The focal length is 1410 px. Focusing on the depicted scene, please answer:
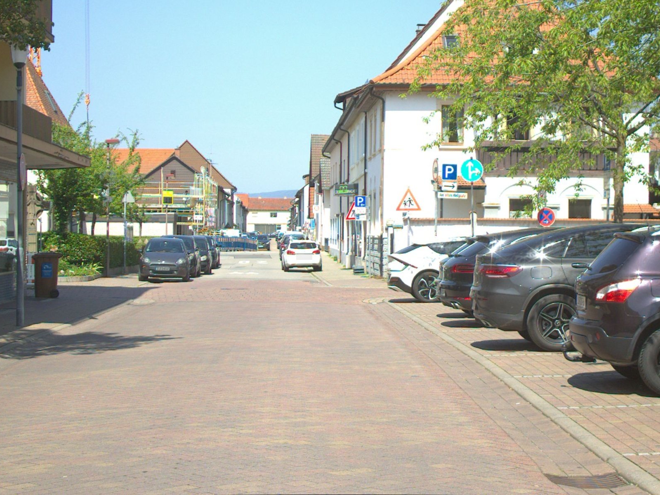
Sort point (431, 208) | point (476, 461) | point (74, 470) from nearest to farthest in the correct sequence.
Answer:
point (74, 470), point (476, 461), point (431, 208)

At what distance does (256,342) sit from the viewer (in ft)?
63.6

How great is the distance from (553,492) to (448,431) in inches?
102

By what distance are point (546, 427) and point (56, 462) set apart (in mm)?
4396

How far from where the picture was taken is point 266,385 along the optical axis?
1411 cm

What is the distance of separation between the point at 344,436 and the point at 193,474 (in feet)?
7.09

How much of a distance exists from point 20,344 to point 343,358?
4.95 meters

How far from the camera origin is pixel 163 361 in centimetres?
1662

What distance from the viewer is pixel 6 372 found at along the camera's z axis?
16.1m

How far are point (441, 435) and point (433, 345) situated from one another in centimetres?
898

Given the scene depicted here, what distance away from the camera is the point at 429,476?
917cm

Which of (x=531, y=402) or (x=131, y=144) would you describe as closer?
(x=531, y=402)

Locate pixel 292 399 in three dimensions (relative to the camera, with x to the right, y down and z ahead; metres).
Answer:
(-0.35, 1.39, 12.95)

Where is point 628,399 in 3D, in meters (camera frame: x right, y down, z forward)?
(2.79, 1.41, 13.21)

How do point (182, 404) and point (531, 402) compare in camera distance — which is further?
point (531, 402)

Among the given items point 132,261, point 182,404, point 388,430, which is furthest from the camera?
point 132,261

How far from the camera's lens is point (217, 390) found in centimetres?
1377

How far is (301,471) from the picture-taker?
907 cm

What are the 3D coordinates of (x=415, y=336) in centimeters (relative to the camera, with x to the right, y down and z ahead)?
(130, 135, 2149)

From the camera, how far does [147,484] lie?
841 centimetres

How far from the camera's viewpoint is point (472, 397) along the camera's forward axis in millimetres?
13542

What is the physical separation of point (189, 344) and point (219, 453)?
9674 millimetres

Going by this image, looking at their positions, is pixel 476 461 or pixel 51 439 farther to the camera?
pixel 51 439
